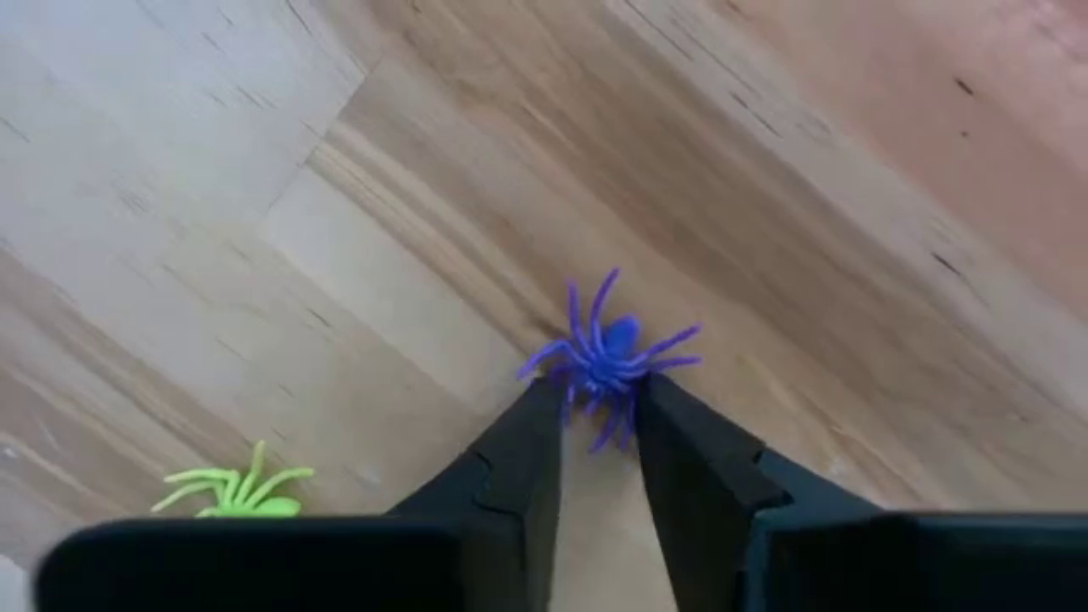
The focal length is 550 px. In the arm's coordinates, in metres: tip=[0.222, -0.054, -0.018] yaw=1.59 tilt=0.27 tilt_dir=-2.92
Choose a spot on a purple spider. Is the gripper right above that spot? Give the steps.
Purple spider: pixel (607, 347)
Spot straight below the gripper: (606, 400)
Error right in the image ≈ 0.000 m
Error up in the image ≈ 0.011 m
Image right, in the arm's axes = (cos(yaw), sin(yaw)) = (cos(1.59), sin(1.59)) = (-0.019, 1.000)
Image up, in the arm's axes = (-sin(yaw), cos(yaw)) = (-1.000, -0.019)
Move = error right × image right + error up × image up = 0.000 × (-0.019, 1.000) + 0.011 × (-1.000, -0.019) = (-0.011, 0.000) m
Goal = tip + move = (0.222, -0.054) + (-0.011, 0.000) = (0.211, -0.054) m
Distance to move = √((-0.011)² + 0.000²) = 0.011 m
Lined up (within 0.02 m)? 0.011 < 0.02, so yes
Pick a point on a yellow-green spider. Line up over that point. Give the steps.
Yellow-green spider: pixel (238, 490)
Spot straight below the gripper: (606, 400)
Error right in the image ≈ -0.074 m
Error up in the image ≈ -0.019 m
Image right, in the arm's axes = (cos(yaw), sin(yaw)) = (cos(1.59), sin(1.59)) = (-0.019, 1.000)
Image up, in the arm's axes = (-sin(yaw), cos(yaw)) = (-1.000, -0.019)
Move = error right × image right + error up × image up = -0.074 × (-0.019, 1.000) + (-0.019) × (-1.000, -0.019) = (0.020, -0.074) m
Goal = tip + move = (0.222, -0.054) + (0.020, -0.074) = (0.242, -0.128) m
Distance to move = √(0.020² + (-0.074)²) = 0.077 m
Already lined up (within 0.02 m)? 0.077 ≥ 0.02, so no
